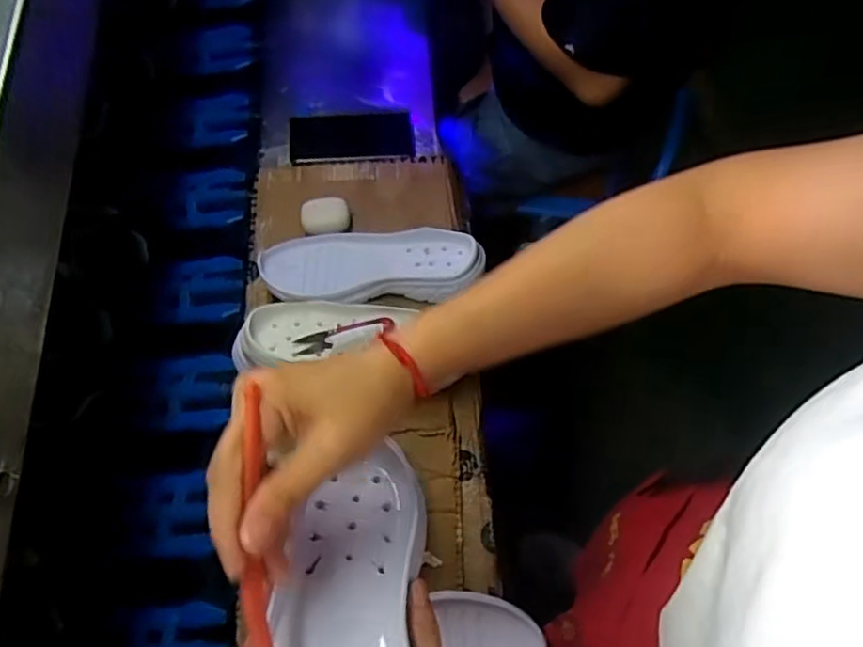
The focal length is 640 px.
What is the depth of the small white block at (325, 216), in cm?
74.9
